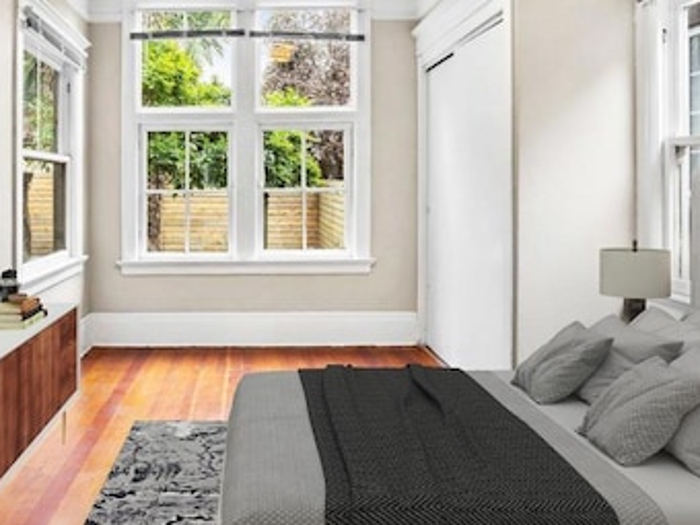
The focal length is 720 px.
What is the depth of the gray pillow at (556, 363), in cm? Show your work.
Edge pixels: (528, 397), (603, 334)
Physical size: about 35.1 cm
Size in pixels = sqrt((603 - 528)^2 + (397 - 334)^2) = 98 px
Distance from the camera = focal length * physical size / size in pixels = 720 * 35.1 / 98 = 257.9 cm
